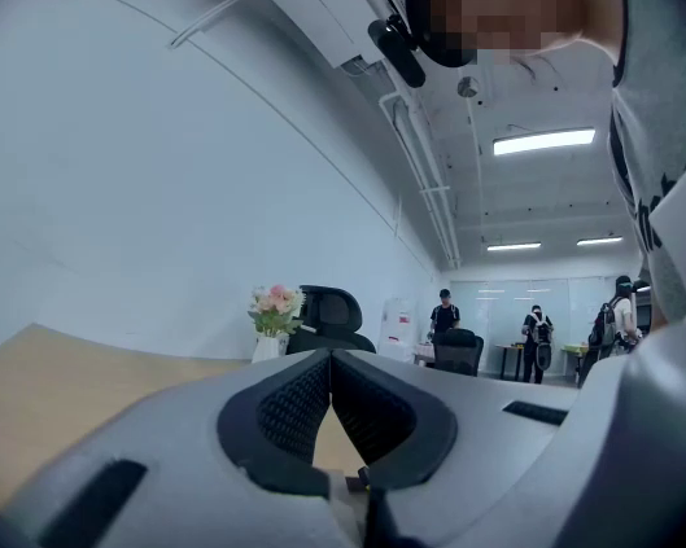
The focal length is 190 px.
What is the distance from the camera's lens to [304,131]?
1.116 meters

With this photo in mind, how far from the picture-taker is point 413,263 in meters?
3.017

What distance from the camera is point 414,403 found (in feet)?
0.189

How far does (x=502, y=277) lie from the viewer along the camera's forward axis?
4.265 metres

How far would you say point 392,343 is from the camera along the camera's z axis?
1.956 metres

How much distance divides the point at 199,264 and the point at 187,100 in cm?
76.0

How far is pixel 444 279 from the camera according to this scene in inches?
199.73

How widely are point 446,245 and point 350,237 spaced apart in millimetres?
3071

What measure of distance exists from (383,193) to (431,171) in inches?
25.06

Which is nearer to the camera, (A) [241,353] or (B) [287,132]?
(A) [241,353]

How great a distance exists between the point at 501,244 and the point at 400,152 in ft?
12.510

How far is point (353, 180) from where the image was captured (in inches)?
63.77

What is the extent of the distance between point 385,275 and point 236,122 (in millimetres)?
1918

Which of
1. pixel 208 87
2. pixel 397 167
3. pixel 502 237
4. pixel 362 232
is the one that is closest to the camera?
pixel 208 87

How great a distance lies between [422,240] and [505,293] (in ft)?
9.309

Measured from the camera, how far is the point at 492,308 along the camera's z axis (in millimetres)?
4257

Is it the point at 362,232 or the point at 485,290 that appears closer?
the point at 362,232

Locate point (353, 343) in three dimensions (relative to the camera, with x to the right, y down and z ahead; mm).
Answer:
(38, 246, 672)

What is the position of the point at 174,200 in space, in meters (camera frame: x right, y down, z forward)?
(-0.655, -0.277, 0.570)

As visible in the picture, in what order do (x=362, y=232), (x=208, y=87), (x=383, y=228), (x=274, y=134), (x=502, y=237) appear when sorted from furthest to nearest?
(x=502, y=237)
(x=383, y=228)
(x=362, y=232)
(x=274, y=134)
(x=208, y=87)

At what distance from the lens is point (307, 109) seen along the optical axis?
3.714ft

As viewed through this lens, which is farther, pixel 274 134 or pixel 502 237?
pixel 502 237

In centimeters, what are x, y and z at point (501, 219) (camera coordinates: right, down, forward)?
(376.4, -119.5, 385.4)
